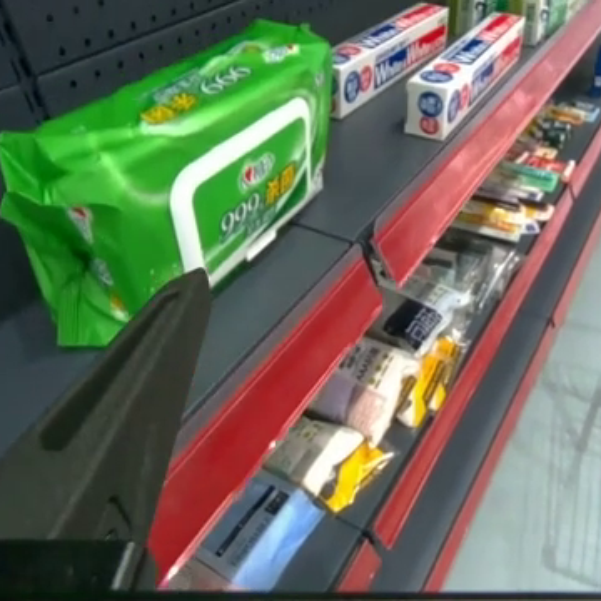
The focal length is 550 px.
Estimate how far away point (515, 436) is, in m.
1.297
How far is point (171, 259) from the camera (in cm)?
27.0
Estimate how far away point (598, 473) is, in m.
1.244
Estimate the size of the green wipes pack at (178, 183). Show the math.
Real size ≈ 18.6 cm
Endpoints: (28, 249), (327, 118)
Size in the image = sqrt((327 - 28)^2 + (249 - 118)^2) = 326 px
